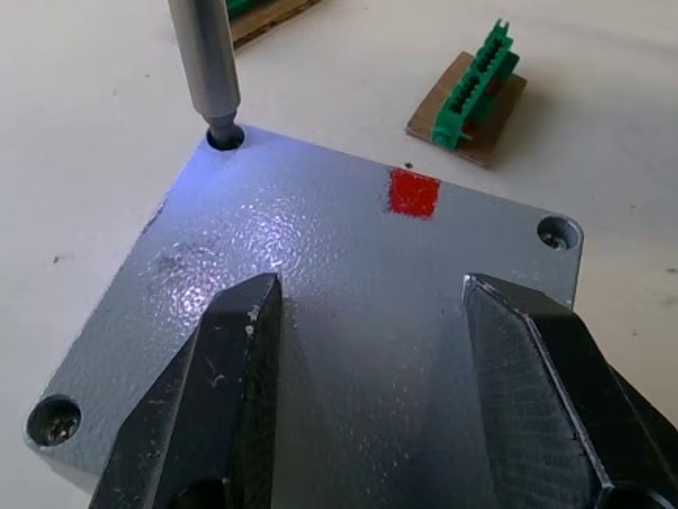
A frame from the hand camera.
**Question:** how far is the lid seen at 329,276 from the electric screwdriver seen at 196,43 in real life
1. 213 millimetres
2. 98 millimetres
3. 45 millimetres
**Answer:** 3.

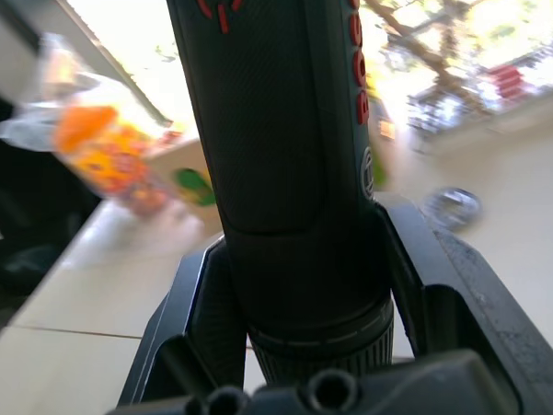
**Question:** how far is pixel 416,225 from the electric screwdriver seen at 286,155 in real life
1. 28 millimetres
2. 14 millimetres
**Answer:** 1.

